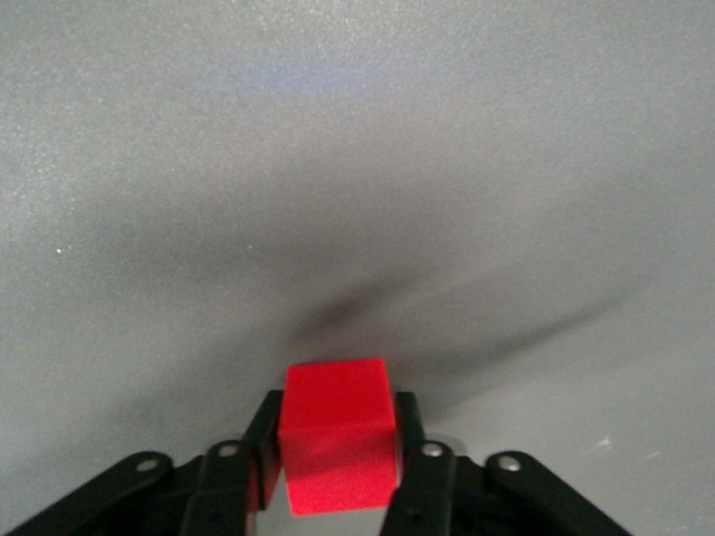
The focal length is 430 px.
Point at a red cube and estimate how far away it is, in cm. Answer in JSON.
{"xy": [337, 437], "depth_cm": 12.9}
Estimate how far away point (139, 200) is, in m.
0.129
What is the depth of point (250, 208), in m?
0.133
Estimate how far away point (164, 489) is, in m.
0.107
